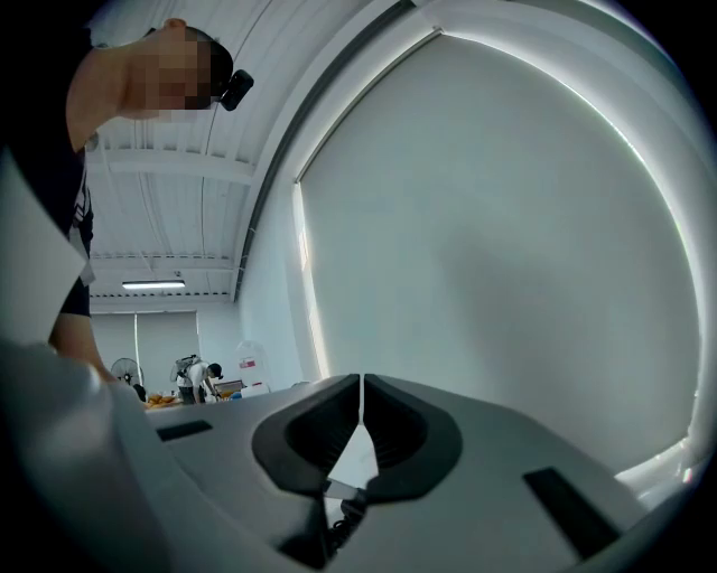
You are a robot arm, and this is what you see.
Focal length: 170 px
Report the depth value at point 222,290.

I'd say 3.595 m.

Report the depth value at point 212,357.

I'd say 3.142 m.

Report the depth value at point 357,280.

I'd say 0.784 m.

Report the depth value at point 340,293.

I'd say 0.879 m.

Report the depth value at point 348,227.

I'd say 0.842 m.

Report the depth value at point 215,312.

I'd say 3.513 m.

